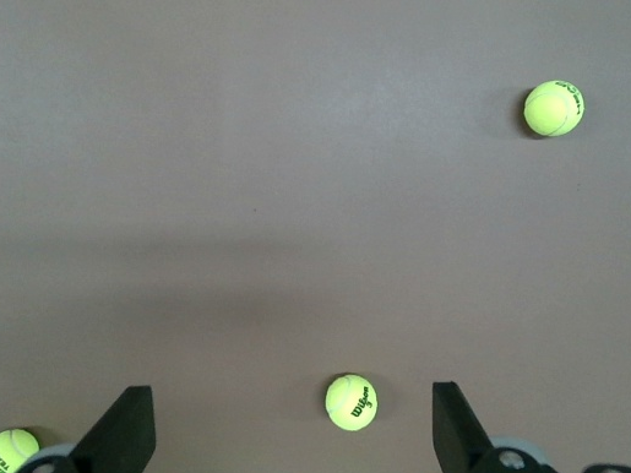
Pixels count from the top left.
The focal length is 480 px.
How far into the scene is the surface at (457, 43), counting from the camera? -> About 590 mm.
Can you tell how far the surface at (623, 468) is from the camera? -> About 100 mm.
What is the depth value of the surface at (324, 471)? -> About 695 mm.
What is the depth value of the surface at (397, 101)? -> About 603 mm.
What's the camera's distance to the surface at (531, 407)? -> About 678 mm.
Estimate how far from the lens the surface at (493, 281) is. -> About 645 mm.
